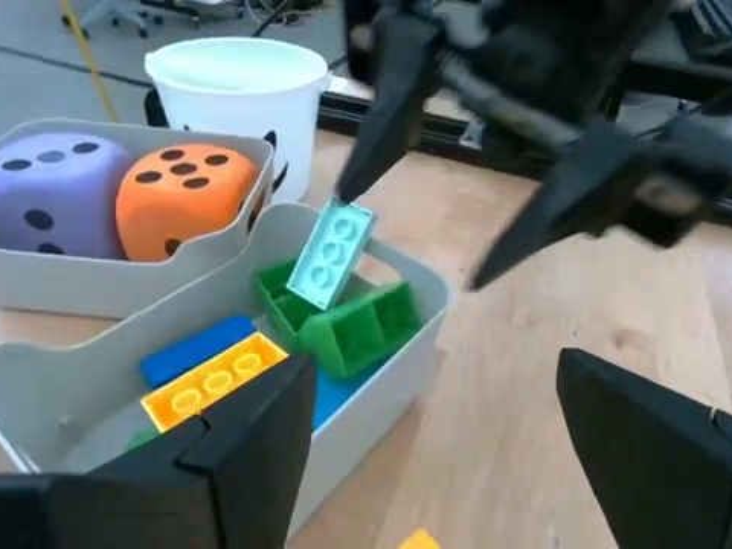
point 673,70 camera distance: 72.4 centimeters
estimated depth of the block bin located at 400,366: 23.8 centimeters
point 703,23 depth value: 74.2 centimeters
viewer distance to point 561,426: 29.7 centimeters
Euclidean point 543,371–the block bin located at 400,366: 14.1 centimeters
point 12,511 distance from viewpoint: 3.7 centimeters
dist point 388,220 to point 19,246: 28.4 centimeters
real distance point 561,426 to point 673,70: 68.0 centimeters
